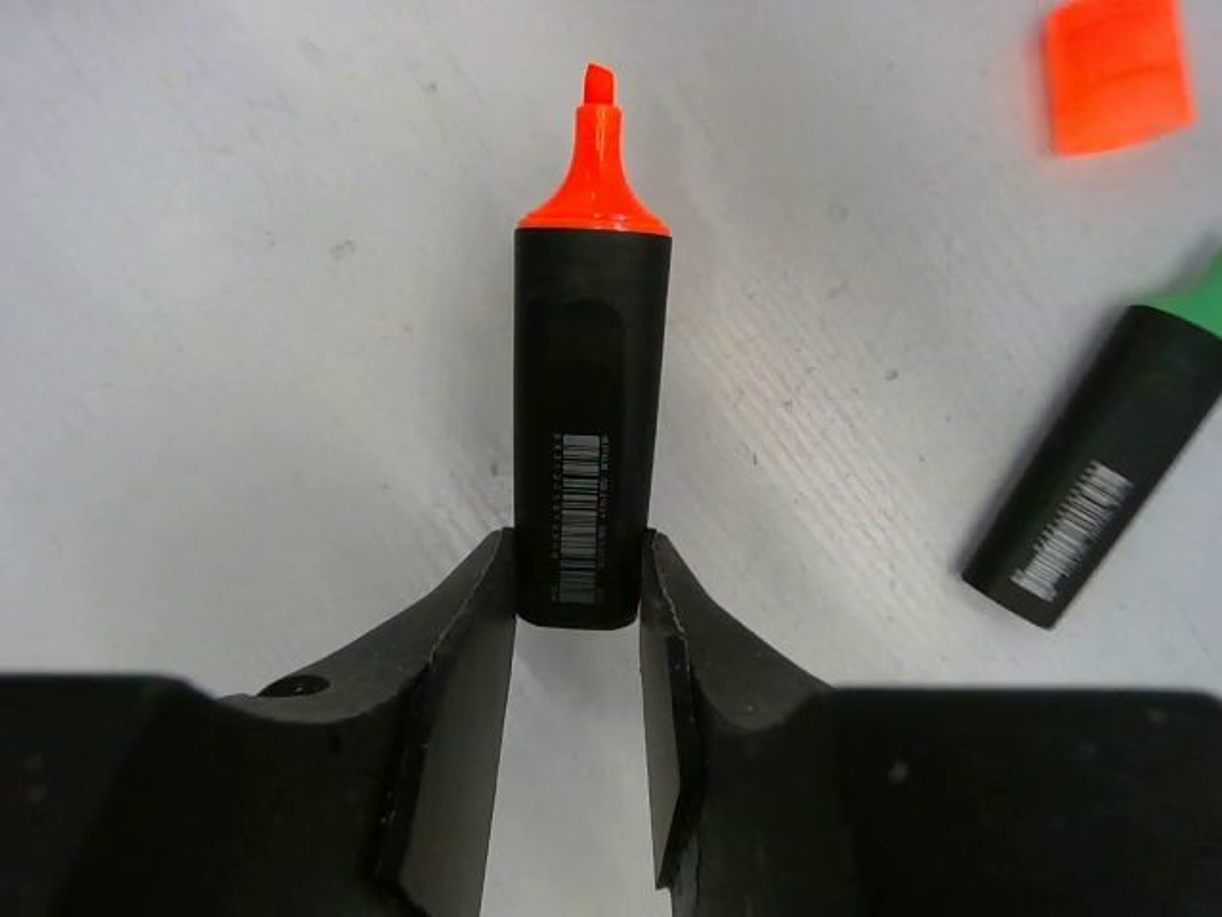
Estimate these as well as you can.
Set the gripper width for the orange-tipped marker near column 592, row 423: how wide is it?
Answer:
2.6 cm
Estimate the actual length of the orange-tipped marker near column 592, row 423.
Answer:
9.9 cm
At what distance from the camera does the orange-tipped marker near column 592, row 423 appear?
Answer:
13.1 cm
